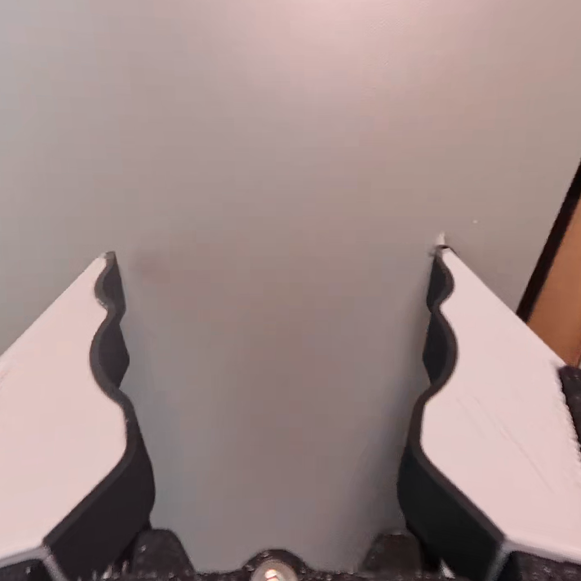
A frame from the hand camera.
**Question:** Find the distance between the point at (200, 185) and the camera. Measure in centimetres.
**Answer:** 15.0

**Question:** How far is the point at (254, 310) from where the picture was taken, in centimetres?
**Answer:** 15.4

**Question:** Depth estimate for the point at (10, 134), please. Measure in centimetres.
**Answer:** 14.9

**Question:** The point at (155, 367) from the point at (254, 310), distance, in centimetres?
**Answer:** 4.0

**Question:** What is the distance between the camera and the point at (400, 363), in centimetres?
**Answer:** 15.4

